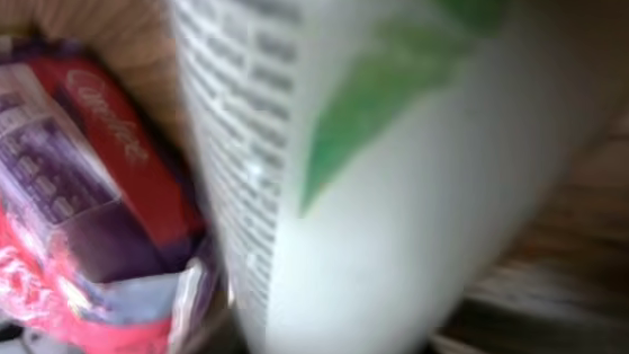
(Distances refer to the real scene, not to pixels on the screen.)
I'm wondering how far point 179,144 is from point 541,279. Tell me briefly.
Close to 0.122 meters.
What's the as-the-crow-flies distance from point 565,342 to point 39,63? Tell me briefly.
My estimate is 0.192 meters.
How far does point 541,279 lie from the point of view of this shot? Tell me briefly.
0.066 meters.
Depth reading at point 565,342? Tell me briefly.
It's roughly 0.068 meters from the lens.
Compute the depth of point 179,144 in camera coordinates. Tell me briefly.
It's 0.139 meters away.
Is point 26,90 further away from the camera than point 104,237? Answer yes or no.
Yes.
Estimate how far point 104,237 lies from point 26,90 in the physical scene. Tell me briefly.
My estimate is 0.069 meters.
Which is at a greater distance from the camera, point 39,63 or point 104,315? Tell me briefly.
Point 39,63.
